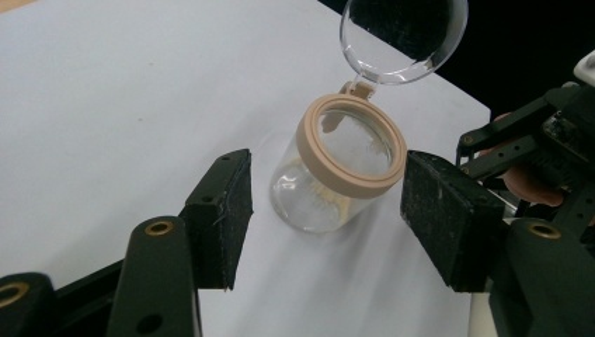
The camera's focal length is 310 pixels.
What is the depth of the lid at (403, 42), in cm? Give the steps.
Real size ≈ 7.8 cm
Edges: (341, 42), (459, 42)
Size in pixels = 459 − 341 = 118 px
Depth = focal length × real size ÷ size in pixels = 310 × 7.8 ÷ 118 = 20.5 cm
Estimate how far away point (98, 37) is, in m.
0.297
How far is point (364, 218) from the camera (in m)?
0.292
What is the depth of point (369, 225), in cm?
29.0
